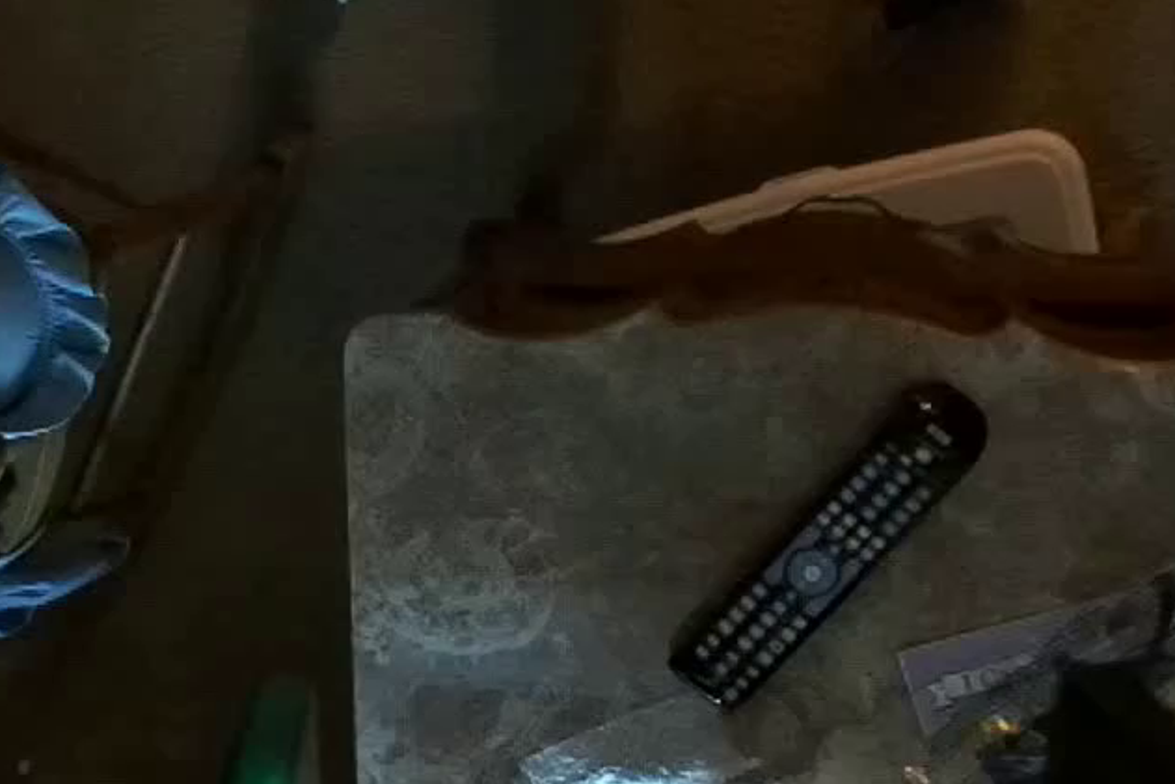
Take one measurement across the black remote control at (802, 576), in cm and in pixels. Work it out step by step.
Physical size: about 21.5 cm
Endpoints: (698, 690), (966, 398)
Size in pixels = sqrt((966 - 698)^2 + (690 - 398)^2) = 396 px
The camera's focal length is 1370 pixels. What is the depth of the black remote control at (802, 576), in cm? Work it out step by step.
Depth = focal length * physical size / size in pixels = 1370 * 21.5 / 396 = 74.4 cm
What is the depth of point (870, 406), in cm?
72.2
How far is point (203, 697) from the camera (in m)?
1.589
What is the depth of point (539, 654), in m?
0.824
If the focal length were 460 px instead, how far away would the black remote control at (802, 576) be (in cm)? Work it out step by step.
Depth = focal length * physical size / size in pixels = 460 * 21.5 / 396 = 25.0 cm
